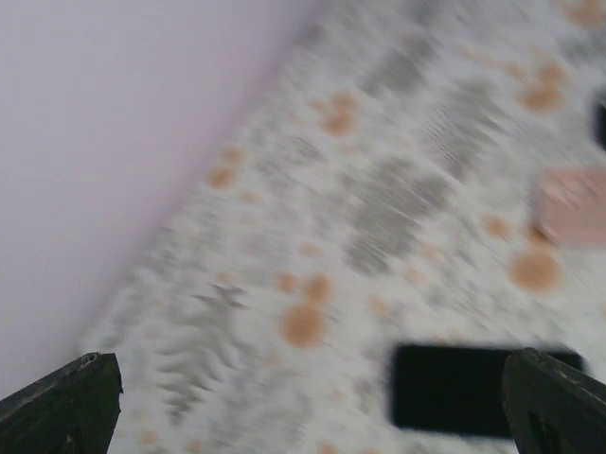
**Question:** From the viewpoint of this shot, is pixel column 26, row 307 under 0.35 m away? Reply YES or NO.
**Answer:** NO

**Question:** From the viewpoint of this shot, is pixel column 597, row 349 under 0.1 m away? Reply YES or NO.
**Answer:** NO

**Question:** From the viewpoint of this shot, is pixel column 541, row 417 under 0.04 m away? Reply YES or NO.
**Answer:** NO

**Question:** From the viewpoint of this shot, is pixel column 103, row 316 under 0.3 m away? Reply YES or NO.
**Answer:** NO

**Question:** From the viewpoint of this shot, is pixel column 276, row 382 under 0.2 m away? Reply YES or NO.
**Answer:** NO

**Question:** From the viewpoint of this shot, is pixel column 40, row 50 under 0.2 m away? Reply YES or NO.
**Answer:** NO

